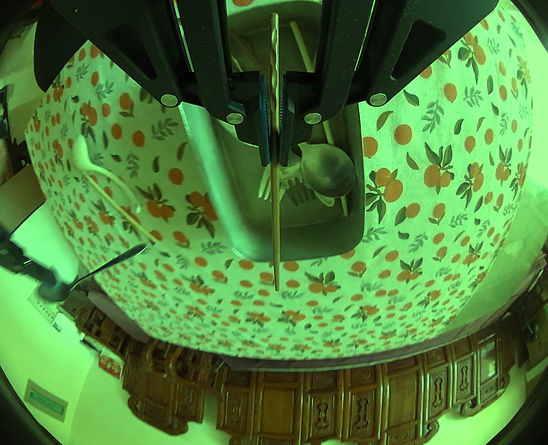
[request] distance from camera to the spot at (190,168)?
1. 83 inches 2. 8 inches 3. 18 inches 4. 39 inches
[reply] 2. 8 inches
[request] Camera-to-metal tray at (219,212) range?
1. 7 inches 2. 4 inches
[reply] 1. 7 inches
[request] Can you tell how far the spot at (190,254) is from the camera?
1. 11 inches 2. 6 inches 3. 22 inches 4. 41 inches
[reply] 1. 11 inches
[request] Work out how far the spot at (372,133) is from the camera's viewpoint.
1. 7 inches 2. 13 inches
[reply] 1. 7 inches
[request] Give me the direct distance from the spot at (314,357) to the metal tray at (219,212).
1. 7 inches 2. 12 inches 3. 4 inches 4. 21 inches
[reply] 4. 21 inches
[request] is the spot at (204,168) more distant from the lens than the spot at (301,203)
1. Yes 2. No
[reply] 2. No
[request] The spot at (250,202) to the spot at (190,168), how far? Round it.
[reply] 3 inches
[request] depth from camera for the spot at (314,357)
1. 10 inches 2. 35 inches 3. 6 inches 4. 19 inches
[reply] 4. 19 inches
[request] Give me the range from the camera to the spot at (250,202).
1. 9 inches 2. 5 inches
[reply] 1. 9 inches
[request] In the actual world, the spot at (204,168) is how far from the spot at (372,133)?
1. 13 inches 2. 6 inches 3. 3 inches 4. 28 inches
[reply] 2. 6 inches
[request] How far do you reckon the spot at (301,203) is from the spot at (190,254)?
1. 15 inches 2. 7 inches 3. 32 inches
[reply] 2. 7 inches
